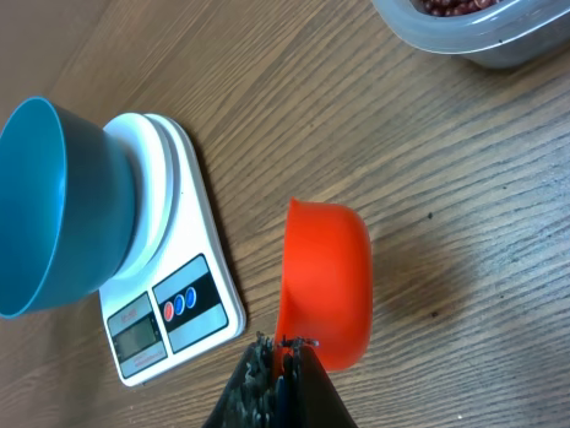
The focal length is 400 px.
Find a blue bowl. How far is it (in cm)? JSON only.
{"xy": [33, 183], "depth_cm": 35.3}
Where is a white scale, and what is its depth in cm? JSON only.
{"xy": [173, 312], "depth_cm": 30.2}
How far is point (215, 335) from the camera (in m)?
0.278
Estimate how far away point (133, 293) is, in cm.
33.2
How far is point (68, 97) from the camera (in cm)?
51.4
